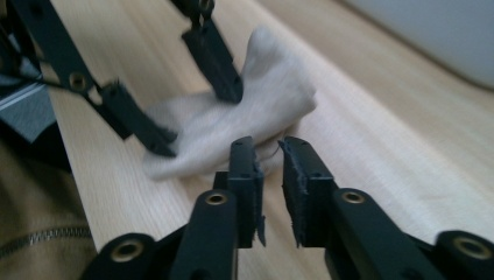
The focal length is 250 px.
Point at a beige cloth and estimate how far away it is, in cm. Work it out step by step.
Location: (211, 123)
Endpoints: (157, 179), (303, 71)
Size in pixels = √((303 - 157)² + (179 - 71)²) = 182 px
Real size ≈ 8.3 cm
Depth = focal length · real size / size in pixels = 250 · 8.3 / 182 = 11.4 cm
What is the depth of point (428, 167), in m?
0.128
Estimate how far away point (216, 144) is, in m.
0.113
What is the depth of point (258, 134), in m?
0.101
